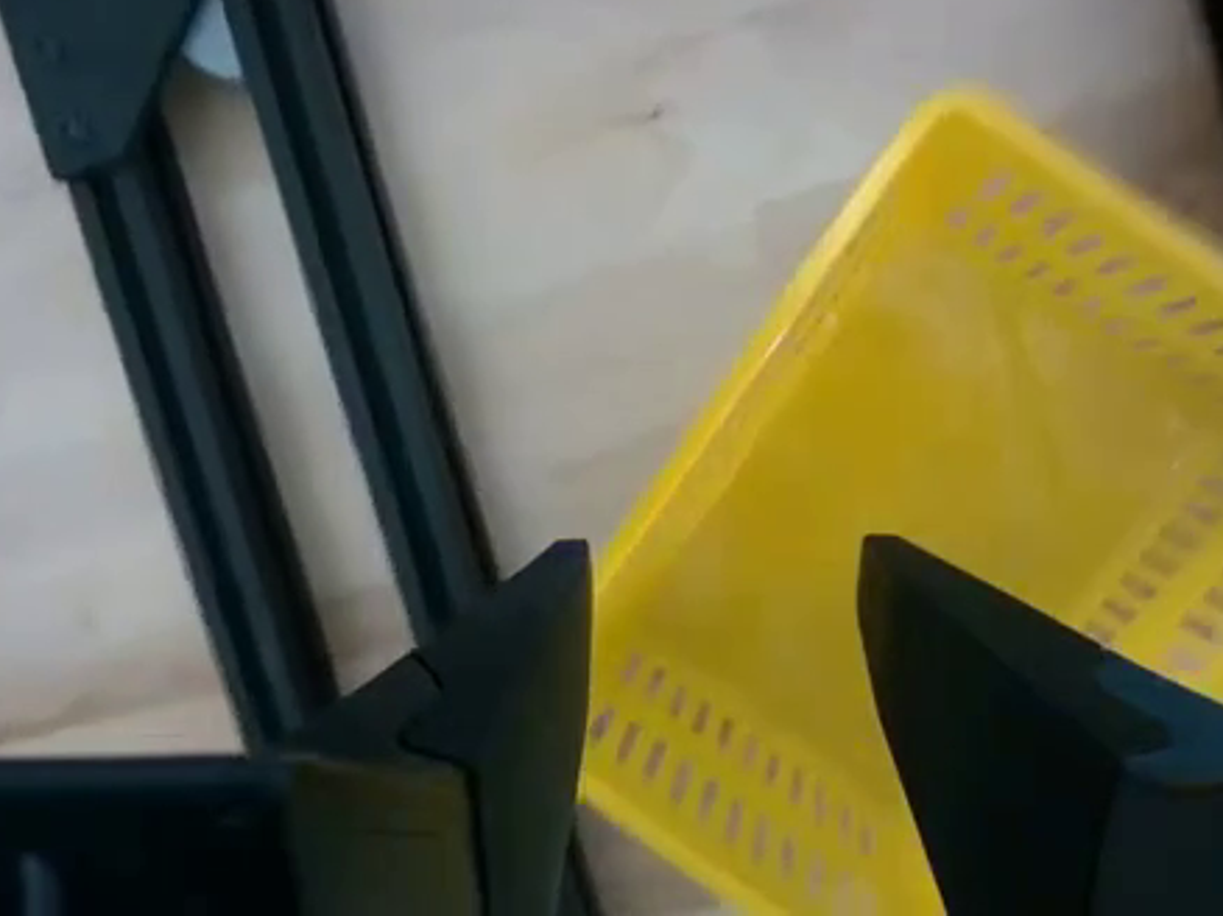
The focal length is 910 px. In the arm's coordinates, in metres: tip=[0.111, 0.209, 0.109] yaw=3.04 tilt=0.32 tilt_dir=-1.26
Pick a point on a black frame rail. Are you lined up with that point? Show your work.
Black frame rail: at (199, 473)
Spot straight below the gripper: (744, 474)
Gap right in the picture: about -0.140 m
Gap up in the picture: about 0.000 m
Picture right, in the arm's axes = (cos(yaw), sin(yaw)) = (cos(3.04), sin(3.04)) = (-0.995, 0.101)
Picture up, in the arm's axes = (-sin(yaw), cos(yaw)) = (-0.101, -0.995)
Move = gap right * picture right + gap up * picture up = -0.140 * (-0.995, 0.101) + 0.000 * (-0.101, -0.995) = (0.139, -0.014) m
Target = tip + move = (0.111, 0.209) + (0.139, -0.014) = (0.250, 0.195) m
Distance to move = sqrt(0.139^2 + (-0.014)^2) = 0.140 m
Lined up (within 0.02 m)? 0.140 >= 0.02, so no
